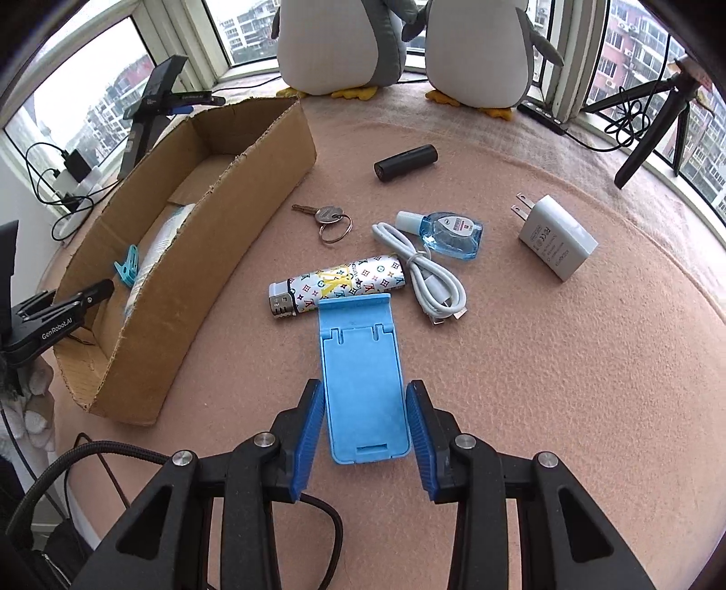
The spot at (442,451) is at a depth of 2.9 inches.
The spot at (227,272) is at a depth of 6.6 inches.
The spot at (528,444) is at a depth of 4.7 inches.
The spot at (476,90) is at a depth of 8.0 inches.
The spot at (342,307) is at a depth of 5.4 inches.
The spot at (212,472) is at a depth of 2.6 inches.
